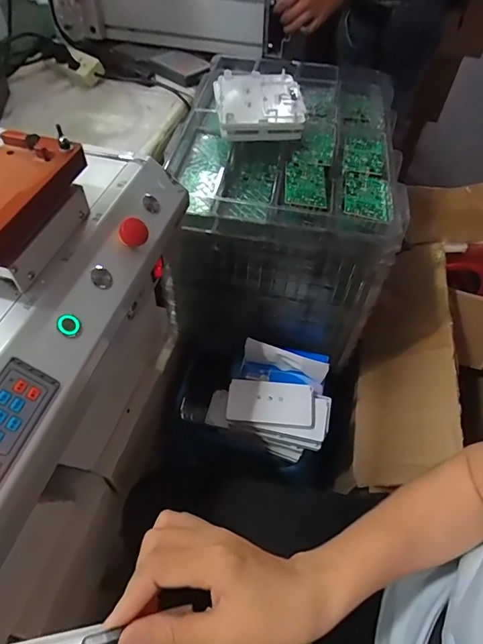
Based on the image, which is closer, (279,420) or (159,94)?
(279,420)

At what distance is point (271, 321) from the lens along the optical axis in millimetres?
744

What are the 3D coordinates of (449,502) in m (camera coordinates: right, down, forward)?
(0.173, 0.151, 0.346)

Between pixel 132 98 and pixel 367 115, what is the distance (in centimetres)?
46.6

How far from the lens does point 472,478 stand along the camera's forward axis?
1.199 feet

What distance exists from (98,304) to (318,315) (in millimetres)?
429

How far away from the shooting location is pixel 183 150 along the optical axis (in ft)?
2.175

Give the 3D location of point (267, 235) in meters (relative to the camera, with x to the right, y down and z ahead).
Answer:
(0.038, -0.125, 0.598)

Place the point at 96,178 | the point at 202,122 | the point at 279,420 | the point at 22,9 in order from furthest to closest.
the point at 22,9, the point at 202,122, the point at 279,420, the point at 96,178

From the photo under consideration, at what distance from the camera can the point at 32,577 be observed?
628 millimetres

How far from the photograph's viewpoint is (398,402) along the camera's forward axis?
0.797 meters

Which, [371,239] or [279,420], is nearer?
[371,239]

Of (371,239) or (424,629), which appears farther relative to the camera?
(371,239)

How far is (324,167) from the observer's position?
2.068 ft

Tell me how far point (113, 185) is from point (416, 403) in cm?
64.6

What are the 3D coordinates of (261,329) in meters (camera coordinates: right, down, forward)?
(0.036, 0.014, 0.762)

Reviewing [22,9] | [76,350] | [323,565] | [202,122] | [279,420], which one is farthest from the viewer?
[22,9]

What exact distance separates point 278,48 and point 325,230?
537 millimetres

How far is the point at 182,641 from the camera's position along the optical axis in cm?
25.0

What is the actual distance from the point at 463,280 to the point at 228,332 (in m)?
0.774

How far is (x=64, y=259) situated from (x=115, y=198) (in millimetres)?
98

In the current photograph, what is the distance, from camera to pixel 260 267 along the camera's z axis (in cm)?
65.5

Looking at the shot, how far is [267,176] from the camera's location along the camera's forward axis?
0.663 meters
